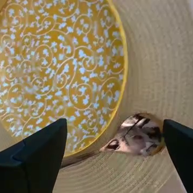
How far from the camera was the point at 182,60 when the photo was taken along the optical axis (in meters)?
0.155

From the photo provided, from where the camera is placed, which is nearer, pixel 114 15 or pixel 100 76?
pixel 114 15

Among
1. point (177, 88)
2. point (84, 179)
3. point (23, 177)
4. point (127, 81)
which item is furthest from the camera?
point (84, 179)

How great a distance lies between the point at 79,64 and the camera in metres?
0.203

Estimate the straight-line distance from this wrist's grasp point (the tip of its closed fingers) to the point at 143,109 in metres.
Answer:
0.074

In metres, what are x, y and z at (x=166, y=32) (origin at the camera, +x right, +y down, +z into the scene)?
(0.065, -0.060, 0.161)

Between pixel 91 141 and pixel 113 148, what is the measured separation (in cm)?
2.5

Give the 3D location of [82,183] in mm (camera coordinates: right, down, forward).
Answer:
(-18, 107, 215)

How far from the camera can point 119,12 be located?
182 mm

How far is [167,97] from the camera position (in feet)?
0.533

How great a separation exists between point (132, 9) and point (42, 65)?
5.05 inches

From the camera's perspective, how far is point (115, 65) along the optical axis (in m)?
0.171

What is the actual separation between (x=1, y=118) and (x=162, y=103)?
0.222 m

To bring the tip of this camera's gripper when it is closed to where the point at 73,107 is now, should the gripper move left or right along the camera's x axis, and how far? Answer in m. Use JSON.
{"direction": "left", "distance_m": 0.041}

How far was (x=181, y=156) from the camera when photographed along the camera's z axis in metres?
0.085

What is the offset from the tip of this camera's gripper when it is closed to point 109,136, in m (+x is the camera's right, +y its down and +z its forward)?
(0.000, 0.023, 0.074)

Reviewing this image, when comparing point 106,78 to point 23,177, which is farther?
point 106,78

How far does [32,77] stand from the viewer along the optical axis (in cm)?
23.8

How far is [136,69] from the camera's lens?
6.93 inches

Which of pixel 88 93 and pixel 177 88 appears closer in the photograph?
pixel 177 88

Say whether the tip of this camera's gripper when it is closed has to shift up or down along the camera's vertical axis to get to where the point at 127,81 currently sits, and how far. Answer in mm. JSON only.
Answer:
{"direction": "up", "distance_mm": 35}

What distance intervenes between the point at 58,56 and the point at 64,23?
0.040m

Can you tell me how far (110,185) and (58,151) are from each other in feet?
0.435

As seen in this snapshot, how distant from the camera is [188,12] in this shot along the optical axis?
15.1 cm

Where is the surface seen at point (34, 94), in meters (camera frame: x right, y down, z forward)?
(-0.084, -0.002, 0.239)

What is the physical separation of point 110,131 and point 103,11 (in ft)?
0.401

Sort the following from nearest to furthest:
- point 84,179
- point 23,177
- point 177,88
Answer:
point 23,177 → point 177,88 → point 84,179
